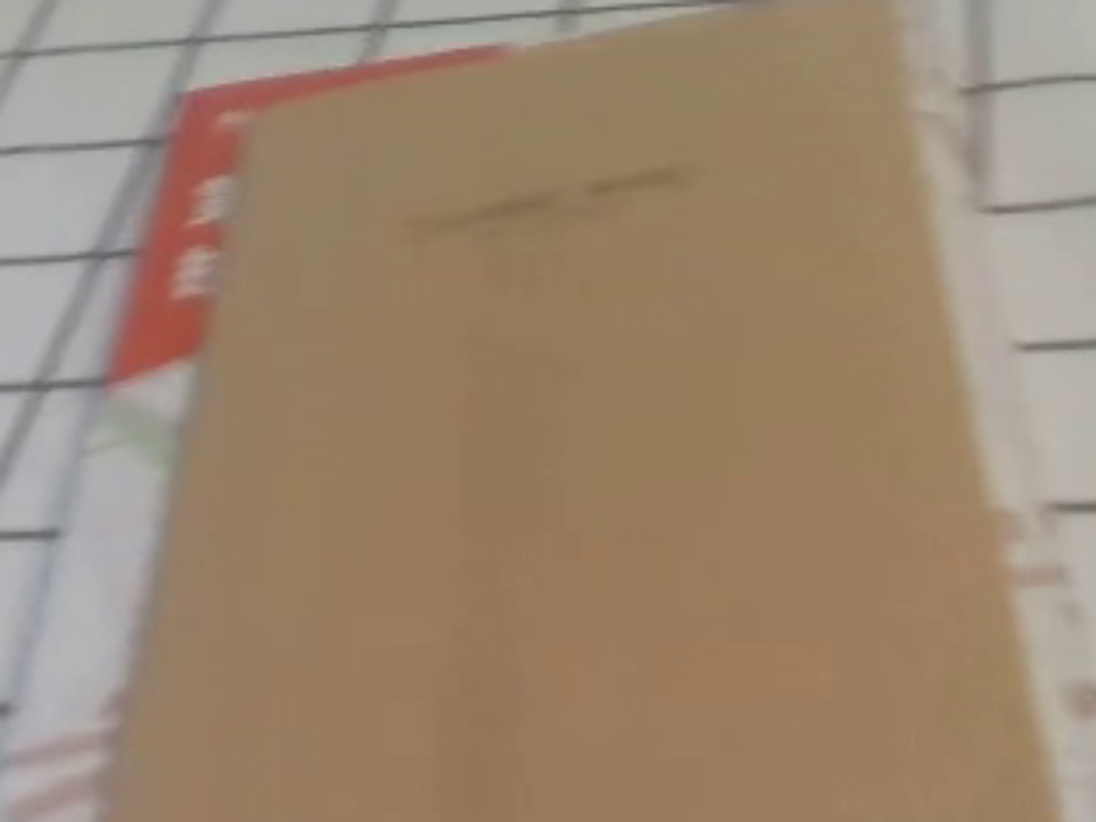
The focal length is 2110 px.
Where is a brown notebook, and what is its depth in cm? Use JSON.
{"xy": [586, 599], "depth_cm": 33.3}
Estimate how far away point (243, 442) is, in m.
0.381
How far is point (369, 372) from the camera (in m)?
0.386
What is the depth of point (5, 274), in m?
0.470
